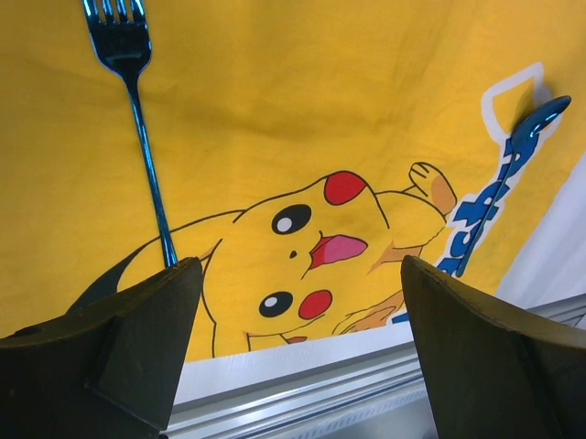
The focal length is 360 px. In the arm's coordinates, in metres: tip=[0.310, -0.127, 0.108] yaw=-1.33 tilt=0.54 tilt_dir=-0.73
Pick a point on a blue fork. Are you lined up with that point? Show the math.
Blue fork: at (121, 38)
Going straight down, the gripper lands at: (235, 179)
Gap right in the image ≈ -0.044 m
Gap up in the image ≈ 0.081 m
Image right, in the arm's axes = (cos(yaw), sin(yaw)) = (cos(-1.33), sin(-1.33)) = (0.238, -0.971)
Image up, in the arm's axes = (-sin(yaw), cos(yaw)) = (0.971, 0.238)
Move = gap right * image right + gap up * image up = -0.044 * (0.238, -0.971) + 0.081 * (0.971, 0.238) = (0.068, 0.062) m
Goal = tip + move = (0.310, -0.127) + (0.068, 0.062) = (0.378, -0.065) m
Length of the move = sqrt(0.068^2 + 0.062^2) = 0.092 m
Lined up (within 0.02 m)? 0.092 >= 0.02, so no
